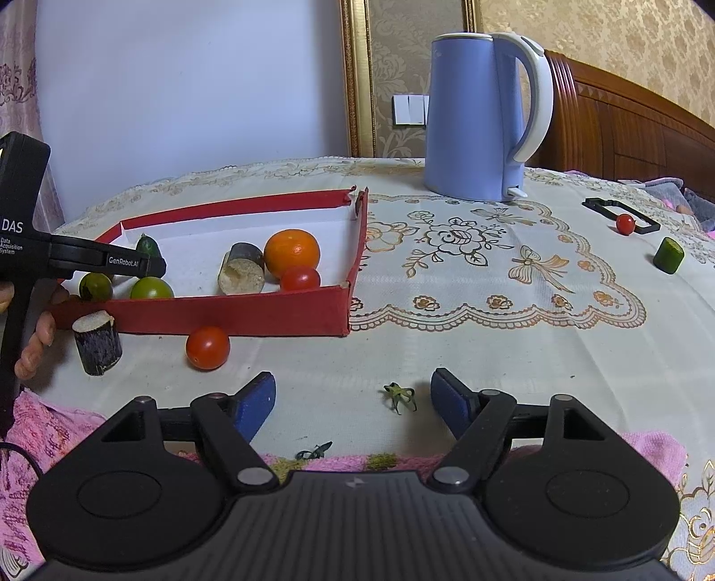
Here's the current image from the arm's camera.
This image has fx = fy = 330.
Would the surface at column 175, row 403 be farther from the viewpoint than the tablecloth at column 492, row 340? Answer yes or no.
no
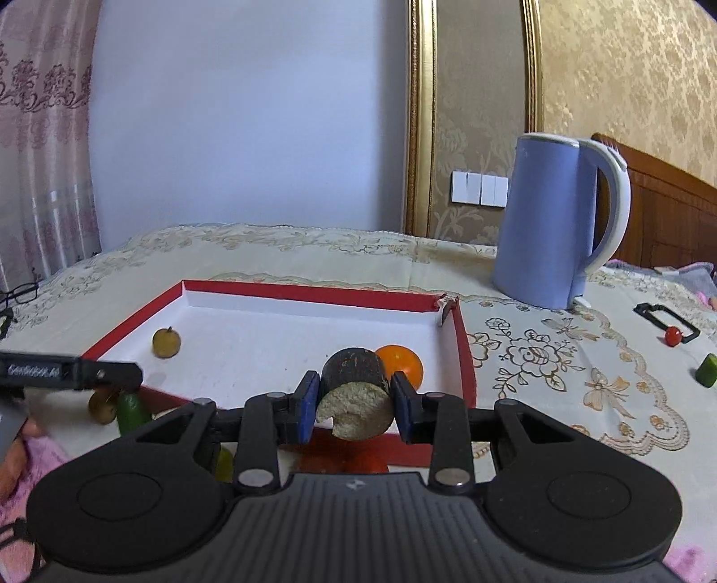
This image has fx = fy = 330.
Would the yellow-brown round fruit at column 166, row 342 be farther from the viewpoint than the blue kettle at column 554, row 224? Answer yes or no.
no
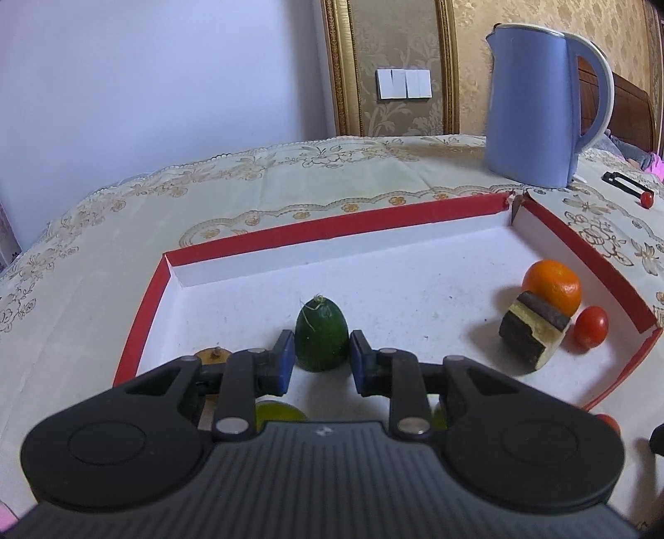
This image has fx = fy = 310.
Would the dark green fruit at column 322, row 336 be farther from the viewpoint than the surface at column 247, row 411? Answer yes or no.
yes
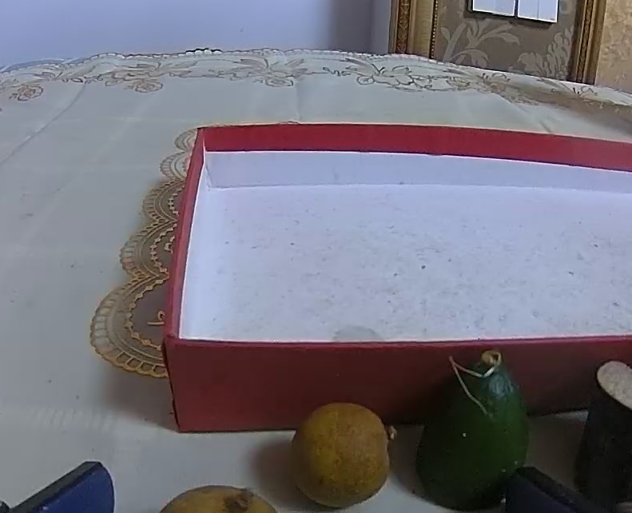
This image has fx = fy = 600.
Would the green avocado at column 474, row 441 be farther from the viewpoint than the surface at column 73, row 113? Answer yes or no.
no
